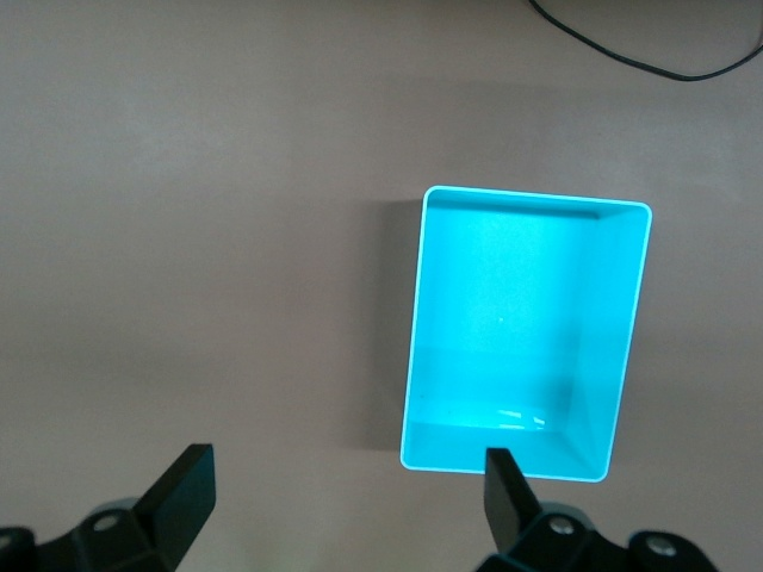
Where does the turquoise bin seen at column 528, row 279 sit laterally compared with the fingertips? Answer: right: 19.0 cm
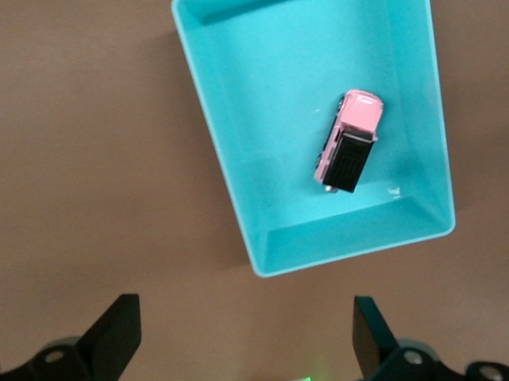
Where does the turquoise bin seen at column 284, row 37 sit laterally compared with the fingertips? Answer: right: 2.5 cm
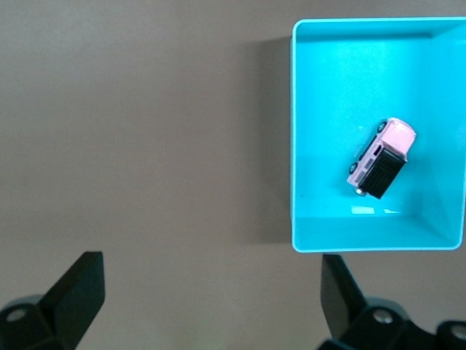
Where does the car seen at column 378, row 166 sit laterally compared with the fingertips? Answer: right: 20.5 cm
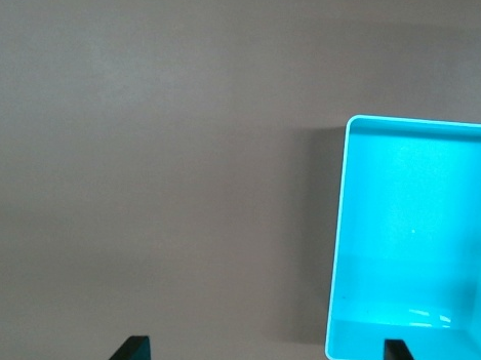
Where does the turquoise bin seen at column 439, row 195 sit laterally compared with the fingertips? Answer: right: 21.3 cm
